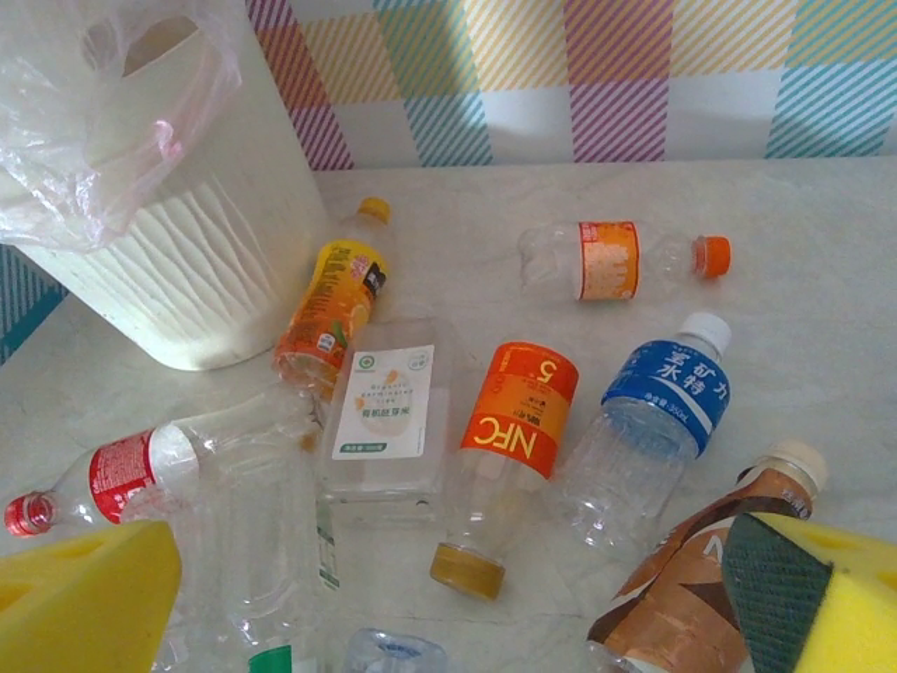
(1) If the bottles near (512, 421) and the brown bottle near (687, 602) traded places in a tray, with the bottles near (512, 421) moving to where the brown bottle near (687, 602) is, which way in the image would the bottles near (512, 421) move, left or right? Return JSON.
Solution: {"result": "right"}
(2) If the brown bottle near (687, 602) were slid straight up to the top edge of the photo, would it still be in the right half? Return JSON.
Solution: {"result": "yes"}
